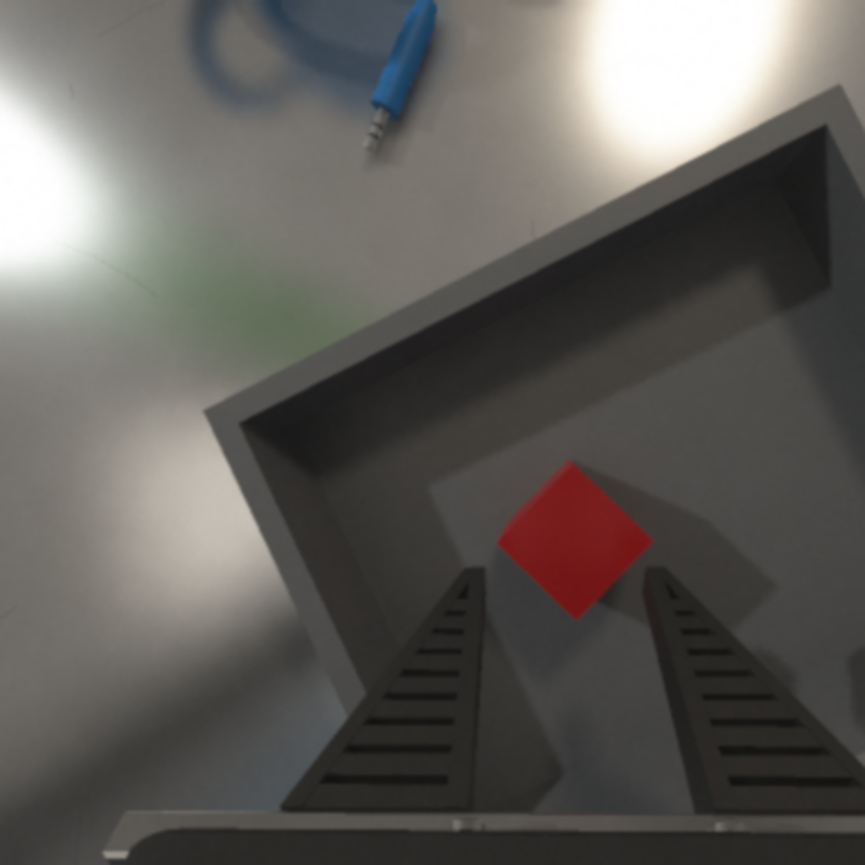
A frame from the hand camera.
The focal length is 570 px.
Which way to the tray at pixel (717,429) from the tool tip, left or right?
right
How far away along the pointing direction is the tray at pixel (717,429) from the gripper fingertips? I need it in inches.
approximately 2.3in
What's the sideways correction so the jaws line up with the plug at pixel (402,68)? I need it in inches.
1.8in to the left
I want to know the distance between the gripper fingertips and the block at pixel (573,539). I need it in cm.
approximately 2.4cm
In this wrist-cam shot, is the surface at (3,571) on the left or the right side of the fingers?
left
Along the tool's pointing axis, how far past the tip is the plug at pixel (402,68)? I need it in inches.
approximately 4.5in
